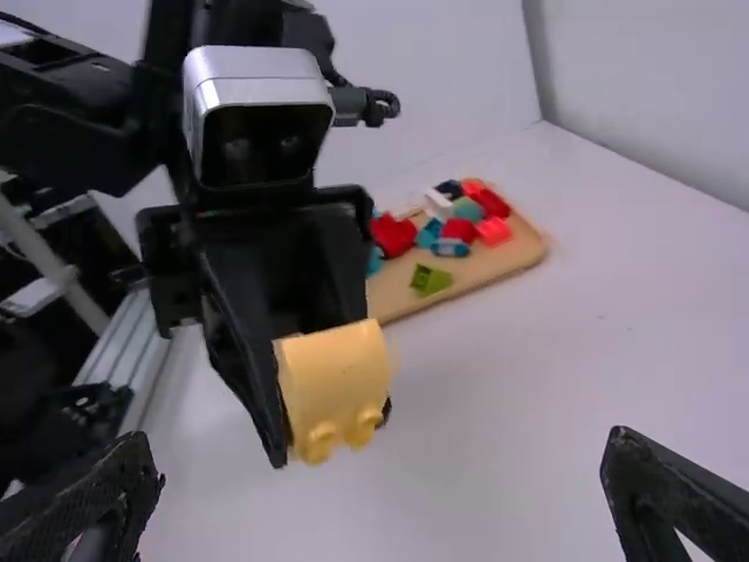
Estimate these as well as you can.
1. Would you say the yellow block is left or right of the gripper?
Left, judging by the image.
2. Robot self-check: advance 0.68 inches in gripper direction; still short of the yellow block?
yes
